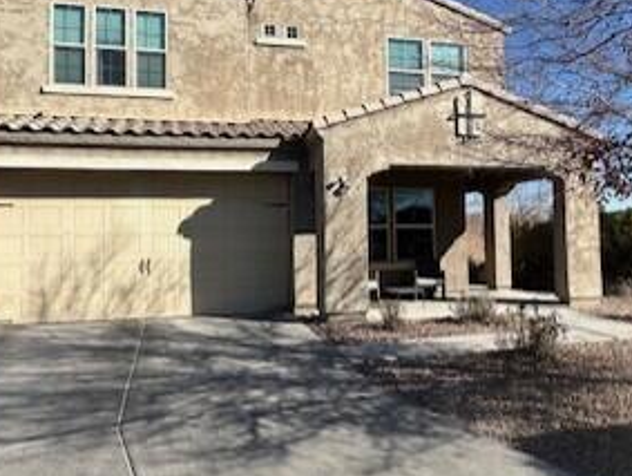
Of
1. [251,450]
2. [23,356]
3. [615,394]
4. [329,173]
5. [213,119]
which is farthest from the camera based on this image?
[213,119]

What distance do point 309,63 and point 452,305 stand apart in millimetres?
6511

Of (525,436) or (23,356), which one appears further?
(23,356)

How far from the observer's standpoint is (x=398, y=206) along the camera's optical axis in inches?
674

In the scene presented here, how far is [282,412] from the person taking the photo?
704cm

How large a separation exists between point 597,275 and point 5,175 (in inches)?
437

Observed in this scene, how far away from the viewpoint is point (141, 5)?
15.7 m

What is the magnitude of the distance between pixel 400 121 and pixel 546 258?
754cm

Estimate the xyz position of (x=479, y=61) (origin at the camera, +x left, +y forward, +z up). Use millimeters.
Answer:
(-1863, 8283, 2013)

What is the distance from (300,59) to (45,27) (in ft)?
17.4

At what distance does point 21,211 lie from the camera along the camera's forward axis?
13824 millimetres

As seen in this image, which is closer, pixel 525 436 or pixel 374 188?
pixel 525 436

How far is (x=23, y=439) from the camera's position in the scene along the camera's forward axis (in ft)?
21.1

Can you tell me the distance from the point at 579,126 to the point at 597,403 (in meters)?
2.70

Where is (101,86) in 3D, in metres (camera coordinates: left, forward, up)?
(4.35, 15.37, 3.12)

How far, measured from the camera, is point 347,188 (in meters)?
12.9

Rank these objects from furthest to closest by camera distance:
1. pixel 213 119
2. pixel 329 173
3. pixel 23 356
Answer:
1. pixel 213 119
2. pixel 329 173
3. pixel 23 356

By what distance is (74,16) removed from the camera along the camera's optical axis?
15.4 m

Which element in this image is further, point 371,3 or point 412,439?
point 371,3

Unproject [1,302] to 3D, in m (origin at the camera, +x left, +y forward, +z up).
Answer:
(5.63, 13.75, -1.15)

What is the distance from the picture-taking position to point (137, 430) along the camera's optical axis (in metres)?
6.58

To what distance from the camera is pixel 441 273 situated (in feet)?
56.9

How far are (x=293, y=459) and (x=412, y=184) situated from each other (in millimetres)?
12156
